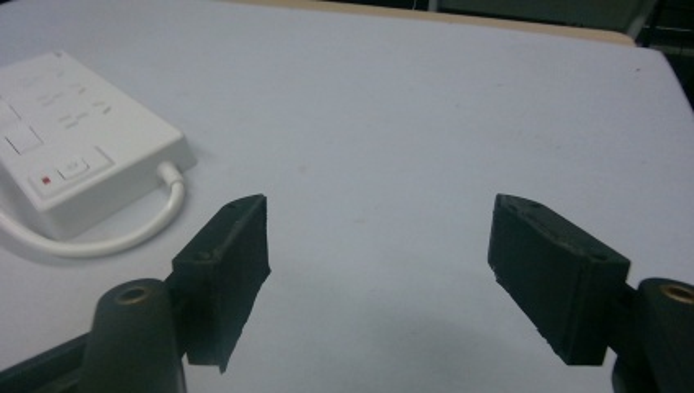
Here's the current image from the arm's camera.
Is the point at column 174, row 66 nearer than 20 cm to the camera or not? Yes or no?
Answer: No
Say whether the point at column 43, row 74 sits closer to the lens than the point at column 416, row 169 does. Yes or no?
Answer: No
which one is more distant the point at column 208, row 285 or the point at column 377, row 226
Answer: point at column 377, row 226
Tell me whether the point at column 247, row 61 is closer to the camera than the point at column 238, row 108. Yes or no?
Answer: No
